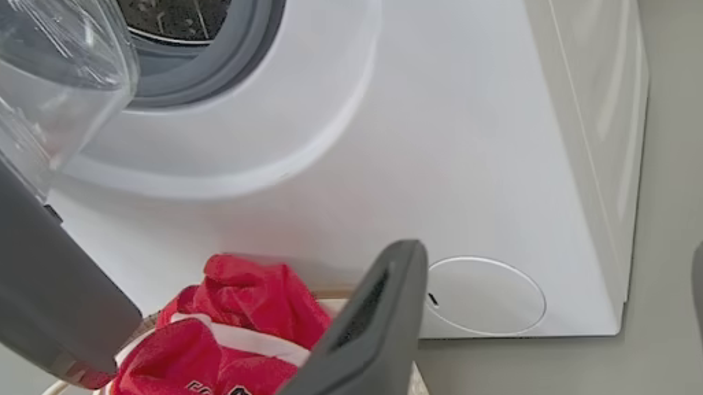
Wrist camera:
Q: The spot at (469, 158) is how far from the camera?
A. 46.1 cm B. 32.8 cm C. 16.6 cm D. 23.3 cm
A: A. 46.1 cm
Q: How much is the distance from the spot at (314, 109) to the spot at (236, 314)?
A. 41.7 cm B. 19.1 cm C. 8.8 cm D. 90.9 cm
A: B. 19.1 cm
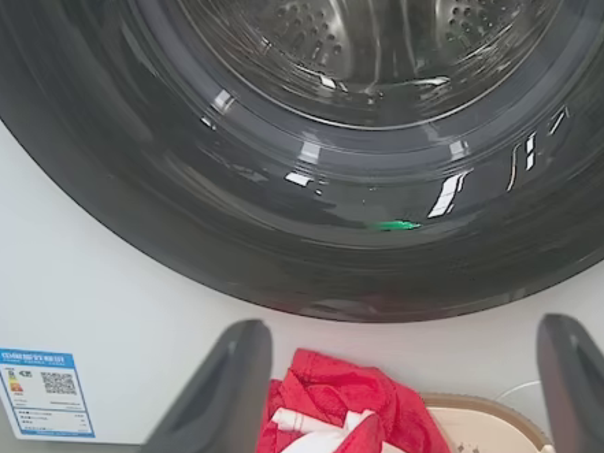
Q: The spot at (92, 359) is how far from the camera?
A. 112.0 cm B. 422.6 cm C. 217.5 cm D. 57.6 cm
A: D. 57.6 cm
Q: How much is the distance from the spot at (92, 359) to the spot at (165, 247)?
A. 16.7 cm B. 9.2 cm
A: A. 16.7 cm
